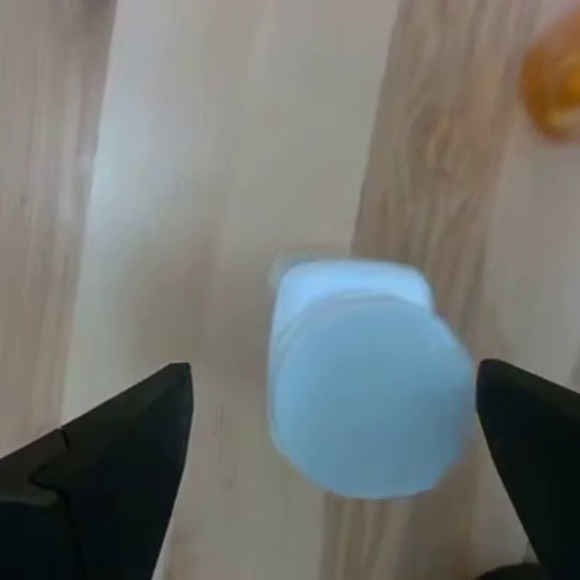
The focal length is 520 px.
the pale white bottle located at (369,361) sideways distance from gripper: 0.006 m right
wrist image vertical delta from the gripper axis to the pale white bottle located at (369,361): 0.010 m up
